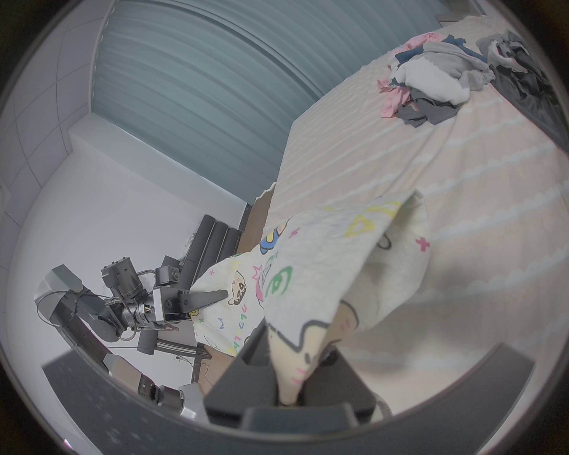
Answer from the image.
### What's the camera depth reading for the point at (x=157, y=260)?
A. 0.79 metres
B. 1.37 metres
B.

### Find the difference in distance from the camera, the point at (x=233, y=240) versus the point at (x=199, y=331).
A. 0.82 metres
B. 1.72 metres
B.

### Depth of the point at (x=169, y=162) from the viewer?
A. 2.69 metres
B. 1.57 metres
B.

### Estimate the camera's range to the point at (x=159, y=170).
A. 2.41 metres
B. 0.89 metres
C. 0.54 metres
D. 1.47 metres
D.

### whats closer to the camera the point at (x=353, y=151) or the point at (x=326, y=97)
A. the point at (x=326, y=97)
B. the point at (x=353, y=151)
B.

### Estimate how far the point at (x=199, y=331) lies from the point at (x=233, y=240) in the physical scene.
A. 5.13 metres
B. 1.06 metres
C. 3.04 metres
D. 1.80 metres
D.

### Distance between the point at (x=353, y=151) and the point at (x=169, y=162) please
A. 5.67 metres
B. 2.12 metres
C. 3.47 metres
B.

